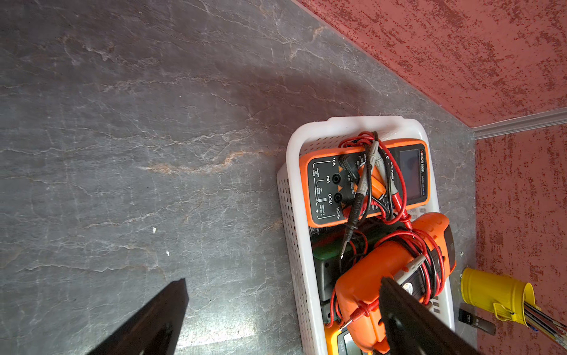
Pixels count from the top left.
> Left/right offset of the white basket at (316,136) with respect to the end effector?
right by 3.7 cm
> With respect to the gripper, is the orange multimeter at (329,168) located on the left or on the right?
right
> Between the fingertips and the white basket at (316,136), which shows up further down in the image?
the fingertips
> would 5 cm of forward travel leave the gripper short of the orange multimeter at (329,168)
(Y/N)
Y
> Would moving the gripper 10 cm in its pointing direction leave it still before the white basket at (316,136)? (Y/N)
Y
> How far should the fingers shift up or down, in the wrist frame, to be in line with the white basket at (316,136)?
up by 2.8 cm
